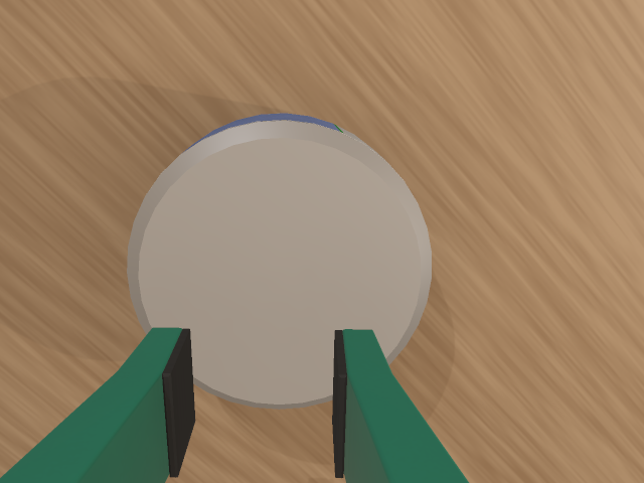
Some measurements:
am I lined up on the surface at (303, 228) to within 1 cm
No
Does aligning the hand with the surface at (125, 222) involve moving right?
No
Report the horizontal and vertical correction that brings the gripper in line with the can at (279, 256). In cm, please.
0.2 cm right / 1.6 cm up
